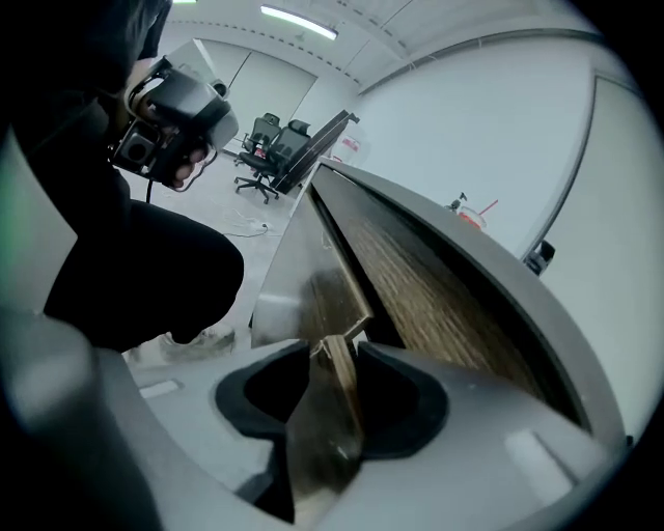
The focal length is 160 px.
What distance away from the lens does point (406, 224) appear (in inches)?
3.94

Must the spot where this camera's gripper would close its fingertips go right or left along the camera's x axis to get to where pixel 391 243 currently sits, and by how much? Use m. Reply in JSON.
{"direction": "right", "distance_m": 0.049}

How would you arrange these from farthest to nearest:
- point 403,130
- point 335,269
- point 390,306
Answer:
point 403,130 > point 335,269 > point 390,306

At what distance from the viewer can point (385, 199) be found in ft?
0.41

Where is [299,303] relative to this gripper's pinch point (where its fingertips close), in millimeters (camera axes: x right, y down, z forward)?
(-37, -3, 88)

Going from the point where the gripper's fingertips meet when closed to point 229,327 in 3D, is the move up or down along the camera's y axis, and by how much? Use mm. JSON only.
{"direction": "down", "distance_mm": 214}

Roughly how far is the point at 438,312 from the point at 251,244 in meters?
1.28

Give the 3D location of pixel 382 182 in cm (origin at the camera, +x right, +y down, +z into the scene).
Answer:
(3.9, -6.5, 11.2)

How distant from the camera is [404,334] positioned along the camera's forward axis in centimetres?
8.2

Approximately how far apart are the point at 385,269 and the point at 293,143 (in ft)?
7.82

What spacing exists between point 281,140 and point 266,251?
5.592 feet

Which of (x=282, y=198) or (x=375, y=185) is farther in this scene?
(x=282, y=198)

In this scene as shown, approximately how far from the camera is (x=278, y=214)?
5.770 feet

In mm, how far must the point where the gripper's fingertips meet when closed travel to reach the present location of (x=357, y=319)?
33

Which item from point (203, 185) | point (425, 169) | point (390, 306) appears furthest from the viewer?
point (203, 185)

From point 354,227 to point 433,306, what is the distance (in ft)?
0.34

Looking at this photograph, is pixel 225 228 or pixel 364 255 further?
pixel 225 228

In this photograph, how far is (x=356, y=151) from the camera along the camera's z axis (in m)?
1.43

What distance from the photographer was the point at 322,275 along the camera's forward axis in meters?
0.19

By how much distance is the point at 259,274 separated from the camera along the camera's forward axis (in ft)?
3.14

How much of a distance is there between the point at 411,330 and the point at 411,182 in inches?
40.09

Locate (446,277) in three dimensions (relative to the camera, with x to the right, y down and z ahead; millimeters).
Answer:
(58, 7, 70)

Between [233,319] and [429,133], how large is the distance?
1.62 metres

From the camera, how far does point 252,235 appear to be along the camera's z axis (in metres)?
1.21

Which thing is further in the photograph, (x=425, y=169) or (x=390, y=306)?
(x=425, y=169)

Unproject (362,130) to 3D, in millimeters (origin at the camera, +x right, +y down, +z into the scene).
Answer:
(314, -1452, 1366)

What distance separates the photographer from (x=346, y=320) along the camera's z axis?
0.443 feet
